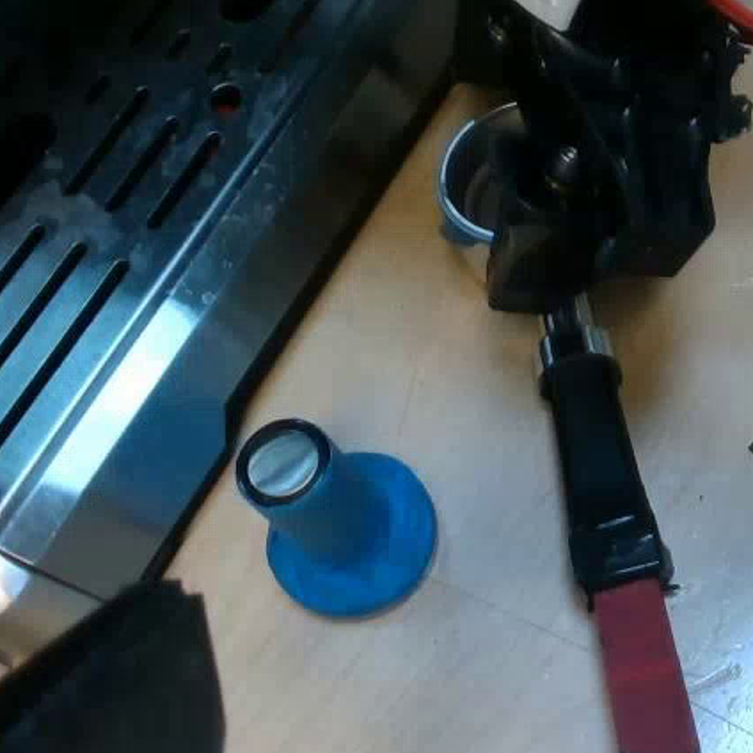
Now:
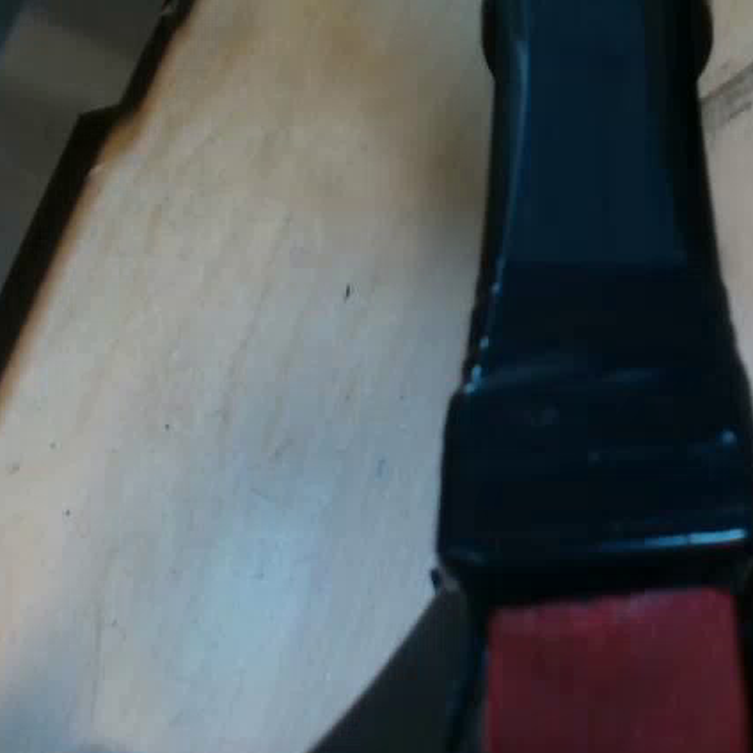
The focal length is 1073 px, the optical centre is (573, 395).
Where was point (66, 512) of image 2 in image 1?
[401, 310]
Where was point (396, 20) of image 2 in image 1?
hidden
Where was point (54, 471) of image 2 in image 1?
[397, 282]
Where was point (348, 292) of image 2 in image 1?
hidden
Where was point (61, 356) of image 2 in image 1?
[412, 209]
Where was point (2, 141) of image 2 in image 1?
[413, 49]
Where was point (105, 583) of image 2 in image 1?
[421, 359]
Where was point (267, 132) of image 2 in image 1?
hidden
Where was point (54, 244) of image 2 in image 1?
[418, 134]
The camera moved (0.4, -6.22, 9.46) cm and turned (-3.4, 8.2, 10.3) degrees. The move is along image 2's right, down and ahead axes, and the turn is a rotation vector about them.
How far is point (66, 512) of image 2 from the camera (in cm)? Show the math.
Same point in image 1: (401, 310)
Lens distortion: small
Corrected for the turn = (401, 310) rotated by (3.4, -8.2, -10.3) degrees = (219, 289)
Parallax in y = 289 - 512 = -223 px
Pixels from centre = 289 - 395 = -106 px
Depth = (focal length · move down - pixels from centre · move ahead) / parallax = (1073 · (-6.22) - (-106) · 9.46) / (-223) = (-6674.06 - (-1002.76)) / (-223) = -5671.3 / (-223) = 25.4 cm
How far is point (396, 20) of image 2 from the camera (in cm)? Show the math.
Same point in image 1: hidden, so can't triangulate
Depth by eye ≈ 30.3 cm
